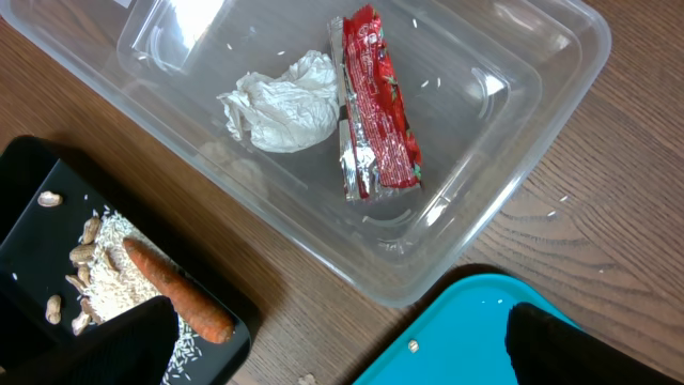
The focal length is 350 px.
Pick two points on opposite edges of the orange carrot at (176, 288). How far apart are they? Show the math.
Actual span ≈ 13.1 cm
Opposite edges: (127, 238), (228, 340)
Apparent span = √((228 − 127)² + (340 − 238)²) = 144 px
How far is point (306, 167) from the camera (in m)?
0.30
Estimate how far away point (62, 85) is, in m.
0.33
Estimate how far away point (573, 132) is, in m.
0.27
